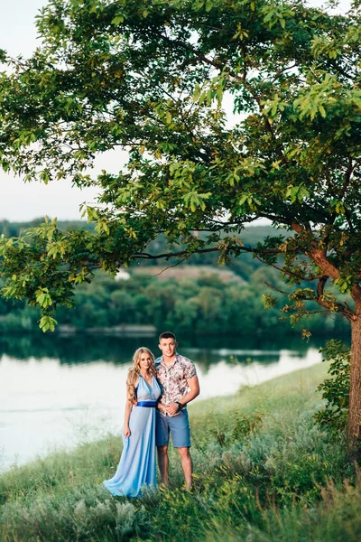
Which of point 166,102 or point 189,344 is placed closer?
point 166,102

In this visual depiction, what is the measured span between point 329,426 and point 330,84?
4938 mm

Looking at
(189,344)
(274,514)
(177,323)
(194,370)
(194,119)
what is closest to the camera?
(274,514)

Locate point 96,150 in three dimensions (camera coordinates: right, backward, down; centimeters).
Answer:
(-107, -852, -152)

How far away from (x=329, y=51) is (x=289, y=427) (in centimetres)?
580

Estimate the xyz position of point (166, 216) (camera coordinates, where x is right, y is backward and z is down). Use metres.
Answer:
(-0.17, -7.98, -0.65)

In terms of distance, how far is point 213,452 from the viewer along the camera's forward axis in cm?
942

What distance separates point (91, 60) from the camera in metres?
8.71

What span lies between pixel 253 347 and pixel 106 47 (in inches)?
1965

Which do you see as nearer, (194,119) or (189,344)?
(194,119)

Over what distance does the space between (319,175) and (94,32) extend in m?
3.35

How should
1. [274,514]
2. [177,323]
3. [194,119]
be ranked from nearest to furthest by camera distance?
[274,514], [194,119], [177,323]

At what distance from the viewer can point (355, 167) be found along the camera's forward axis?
9219 millimetres

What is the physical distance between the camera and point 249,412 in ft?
53.1

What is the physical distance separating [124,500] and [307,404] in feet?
28.2

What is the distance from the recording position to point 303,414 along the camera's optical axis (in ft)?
41.9

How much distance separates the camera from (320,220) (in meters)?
9.09

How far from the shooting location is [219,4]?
7.96 m

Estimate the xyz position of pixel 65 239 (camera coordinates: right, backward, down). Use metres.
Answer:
(-1.41, -8.24, -0.38)

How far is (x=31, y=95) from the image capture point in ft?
28.5

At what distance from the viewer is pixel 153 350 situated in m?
49.3

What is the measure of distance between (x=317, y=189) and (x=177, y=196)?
249 cm
